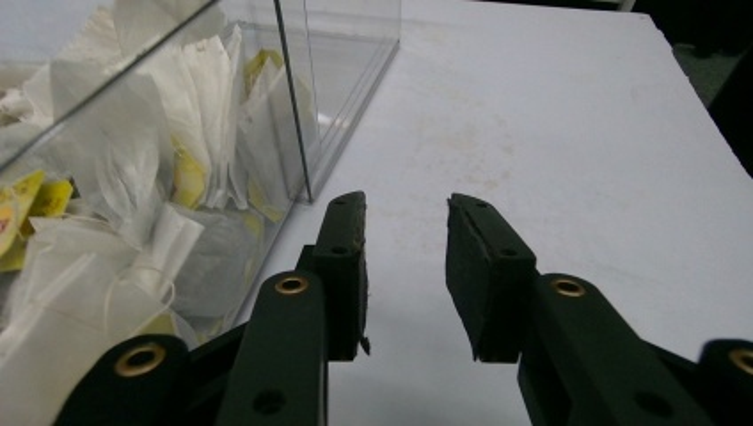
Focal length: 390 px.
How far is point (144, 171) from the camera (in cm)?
11.0
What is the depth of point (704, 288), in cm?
16.0
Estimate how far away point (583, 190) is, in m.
0.20
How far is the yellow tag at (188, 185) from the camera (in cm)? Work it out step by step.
Physical size ≈ 1.8 cm
Edges: (188, 149), (189, 206)
Size in the image = √((189 - 188)² + (206 - 149)²) = 57 px
Distance = focal length × physical size / size in the image = 390 × 1.8 / 57 = 12.3 cm
